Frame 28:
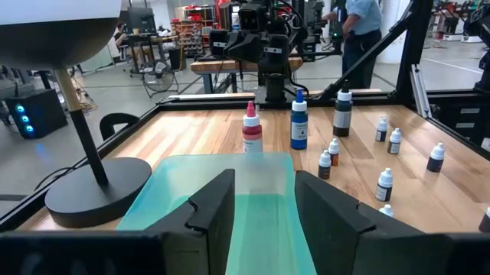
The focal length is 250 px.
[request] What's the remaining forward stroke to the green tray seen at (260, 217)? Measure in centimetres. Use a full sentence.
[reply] In the gripper's forward direction, the gap from the tips to the green tray seen at (260, 217) measures 18 cm.
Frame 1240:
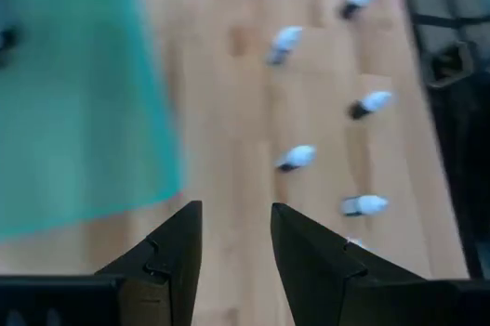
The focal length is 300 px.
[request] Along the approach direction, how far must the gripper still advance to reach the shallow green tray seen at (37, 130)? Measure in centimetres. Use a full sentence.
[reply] Counting only the direction the gripper points, the shallow green tray seen at (37, 130) is ahead of the jaw tips by 15 cm.
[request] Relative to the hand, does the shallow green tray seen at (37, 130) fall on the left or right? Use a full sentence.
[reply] Compared with the jaws, the shallow green tray seen at (37, 130) is off to the left.
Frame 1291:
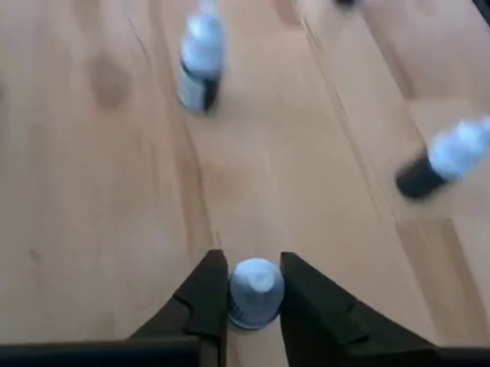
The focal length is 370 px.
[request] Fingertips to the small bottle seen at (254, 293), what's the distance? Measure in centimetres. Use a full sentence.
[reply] Measured from the fingertips, the small bottle seen at (254, 293) is 2 cm away.
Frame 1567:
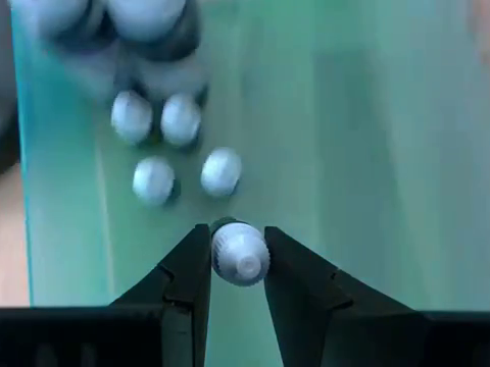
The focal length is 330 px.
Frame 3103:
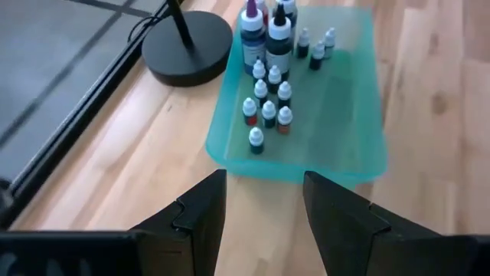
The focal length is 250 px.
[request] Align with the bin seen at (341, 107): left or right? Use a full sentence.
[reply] With respect to the fingers, the bin seen at (341, 107) is located on the right.
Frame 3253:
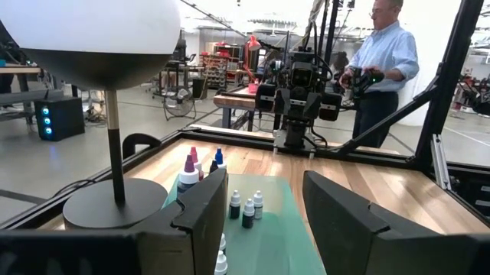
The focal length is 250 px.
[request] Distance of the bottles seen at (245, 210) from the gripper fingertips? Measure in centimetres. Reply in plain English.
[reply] Distance from the fingertips to the bottles seen at (245, 210): 31 cm.
